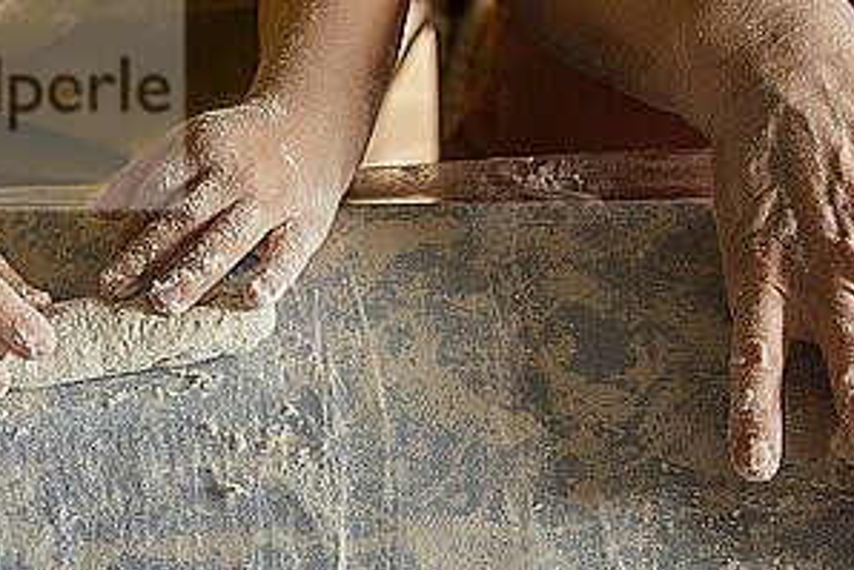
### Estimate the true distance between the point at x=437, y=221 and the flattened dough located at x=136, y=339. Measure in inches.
Somewhere around 5.1 in.

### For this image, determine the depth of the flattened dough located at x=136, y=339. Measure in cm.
Around 87.8 cm.

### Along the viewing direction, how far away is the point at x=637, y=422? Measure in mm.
Approximately 874 mm.

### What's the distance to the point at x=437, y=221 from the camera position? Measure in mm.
Somewhere near 939 mm.

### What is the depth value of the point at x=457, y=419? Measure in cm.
The point at x=457, y=419 sits about 87.3 cm away.

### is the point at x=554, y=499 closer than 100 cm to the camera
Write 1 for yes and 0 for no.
1

